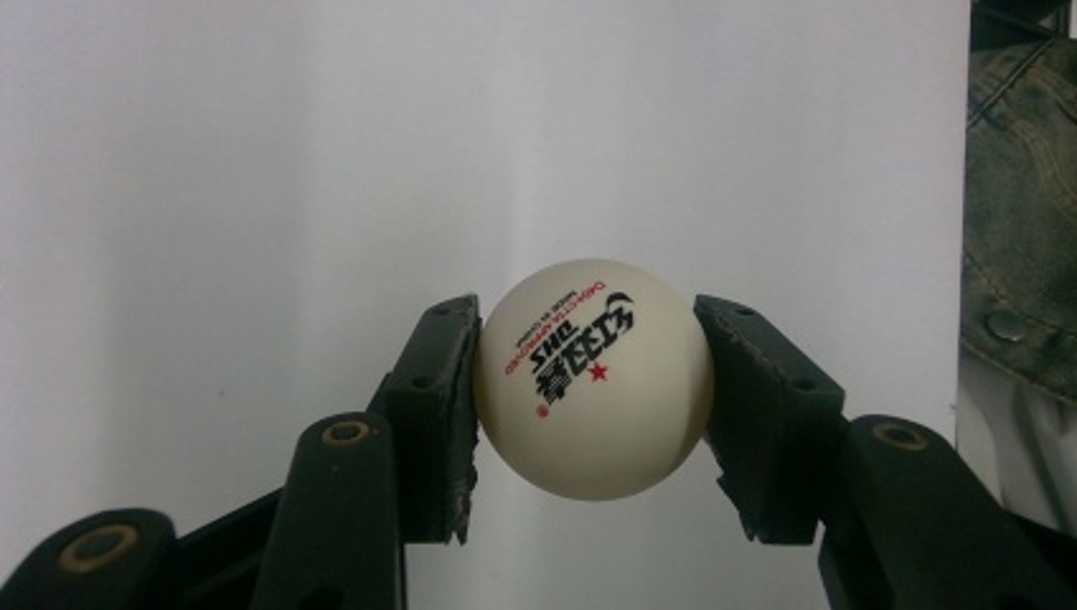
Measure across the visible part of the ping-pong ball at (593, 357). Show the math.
Physical size ~ 3.2 cm
Endpoints: (593, 260), (593, 499)
Size in the image = 499 - 260 = 239 px
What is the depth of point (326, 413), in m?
0.178
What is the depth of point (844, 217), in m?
0.198
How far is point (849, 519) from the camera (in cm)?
6.5
